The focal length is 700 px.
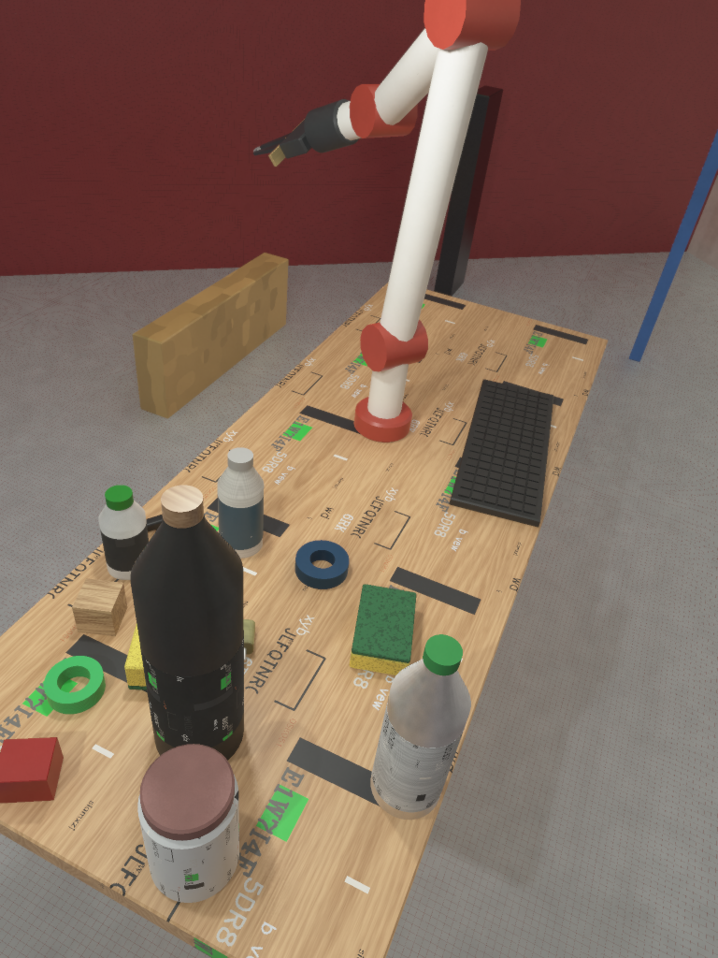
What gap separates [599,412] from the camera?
2465 millimetres

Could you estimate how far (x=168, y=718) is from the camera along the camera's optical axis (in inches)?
24.47

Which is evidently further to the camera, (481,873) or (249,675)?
(481,873)

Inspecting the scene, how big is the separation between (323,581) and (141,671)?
0.240 m

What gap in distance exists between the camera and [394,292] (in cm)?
97.7

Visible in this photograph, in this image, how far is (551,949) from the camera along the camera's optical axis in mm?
1153

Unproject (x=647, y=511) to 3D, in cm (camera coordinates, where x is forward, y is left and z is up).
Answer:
(206.3, -84.6, -9.5)

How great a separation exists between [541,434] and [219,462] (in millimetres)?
522

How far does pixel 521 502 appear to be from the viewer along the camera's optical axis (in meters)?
1.017

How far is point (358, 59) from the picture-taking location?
272.4cm

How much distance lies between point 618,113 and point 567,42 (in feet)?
1.455

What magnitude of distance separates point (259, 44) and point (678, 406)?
2.025 metres

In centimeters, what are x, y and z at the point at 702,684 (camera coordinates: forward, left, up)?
(159.8, -78.0, -46.6)

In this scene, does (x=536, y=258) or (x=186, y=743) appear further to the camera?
(x=536, y=258)

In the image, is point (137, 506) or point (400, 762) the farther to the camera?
point (137, 506)

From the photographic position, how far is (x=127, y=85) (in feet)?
8.316

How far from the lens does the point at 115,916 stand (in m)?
1.126
